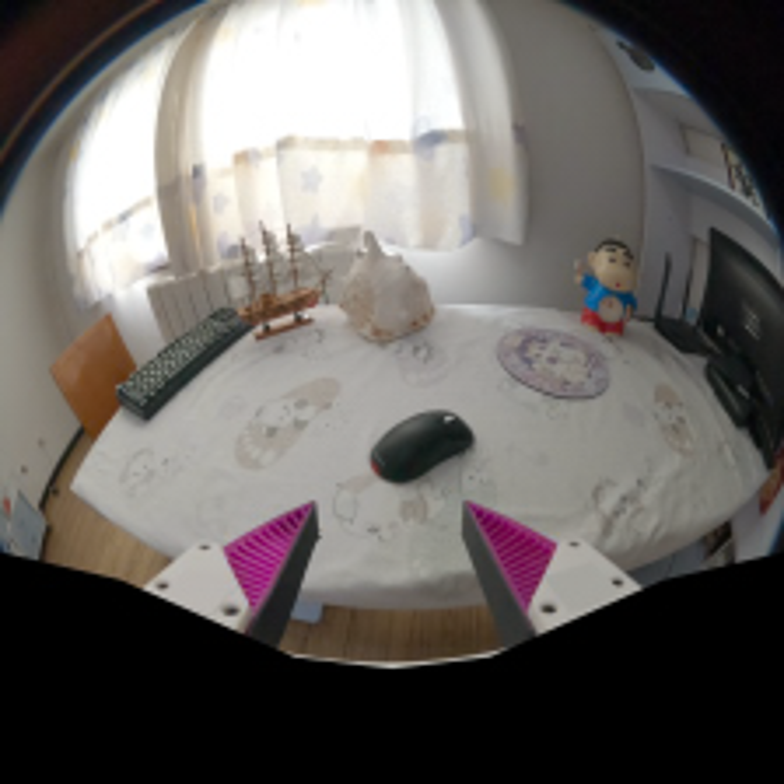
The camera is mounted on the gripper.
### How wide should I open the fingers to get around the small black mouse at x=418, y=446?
roughly 2.5 in

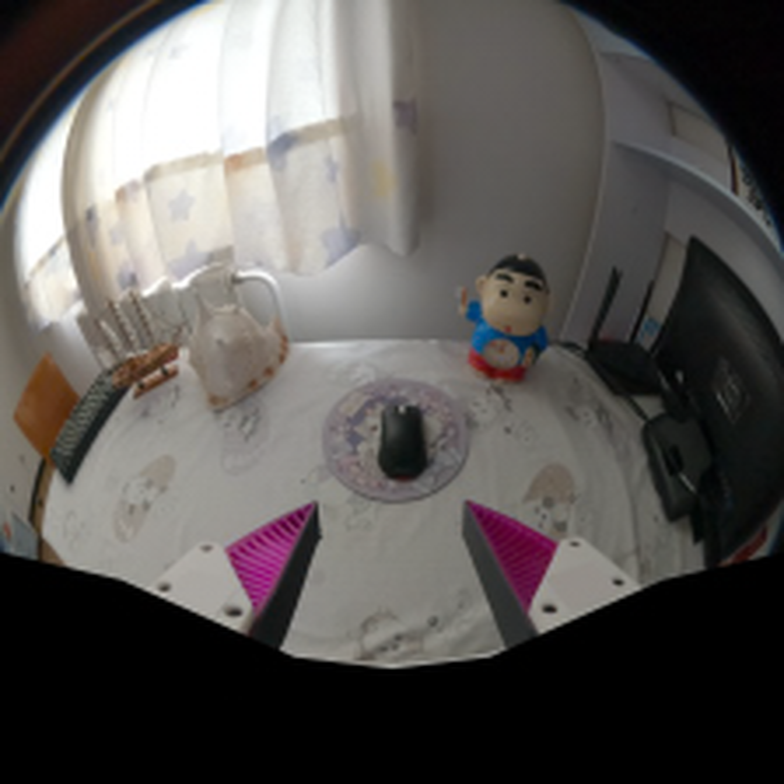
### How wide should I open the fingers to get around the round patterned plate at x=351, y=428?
roughly 8.7 in

